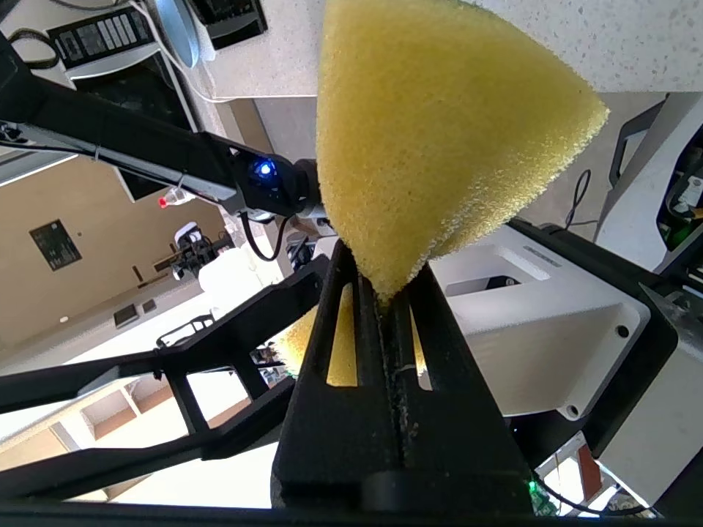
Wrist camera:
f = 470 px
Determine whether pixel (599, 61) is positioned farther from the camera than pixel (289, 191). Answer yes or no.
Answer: no
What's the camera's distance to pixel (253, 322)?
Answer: 32.8 centimeters
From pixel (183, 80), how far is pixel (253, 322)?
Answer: 137.0 centimeters
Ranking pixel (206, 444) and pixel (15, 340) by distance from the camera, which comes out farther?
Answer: pixel (15, 340)
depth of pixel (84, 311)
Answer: 416.0 centimeters
